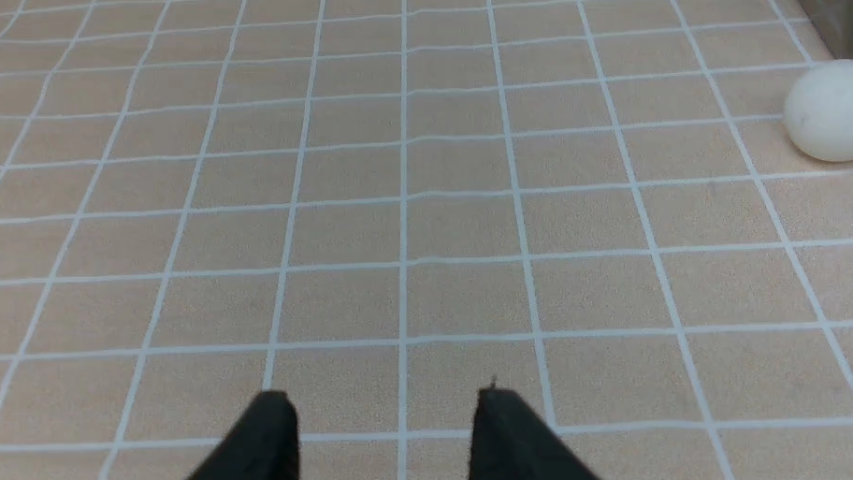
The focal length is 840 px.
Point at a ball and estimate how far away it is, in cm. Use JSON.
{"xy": [837, 111], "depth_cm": 32.6}
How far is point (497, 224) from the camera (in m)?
0.342
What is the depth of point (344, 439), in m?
0.275
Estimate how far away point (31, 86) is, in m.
0.453
